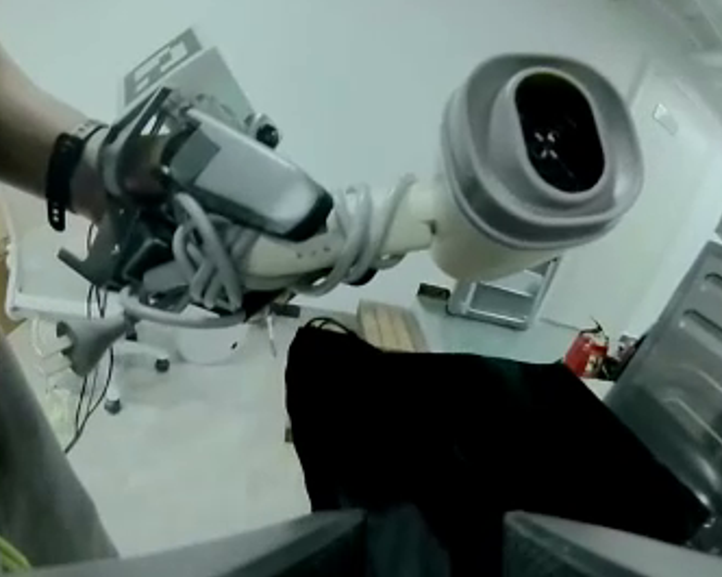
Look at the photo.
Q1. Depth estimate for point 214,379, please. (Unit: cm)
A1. About 138.8 centimetres.

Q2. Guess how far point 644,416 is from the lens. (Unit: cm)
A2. About 53.5 centimetres.

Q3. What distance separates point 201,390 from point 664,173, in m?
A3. About 3.202 metres.

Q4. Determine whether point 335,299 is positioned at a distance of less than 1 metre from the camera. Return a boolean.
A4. False

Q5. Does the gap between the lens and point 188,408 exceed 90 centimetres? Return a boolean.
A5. True

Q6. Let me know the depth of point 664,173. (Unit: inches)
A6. About 70.4 inches.

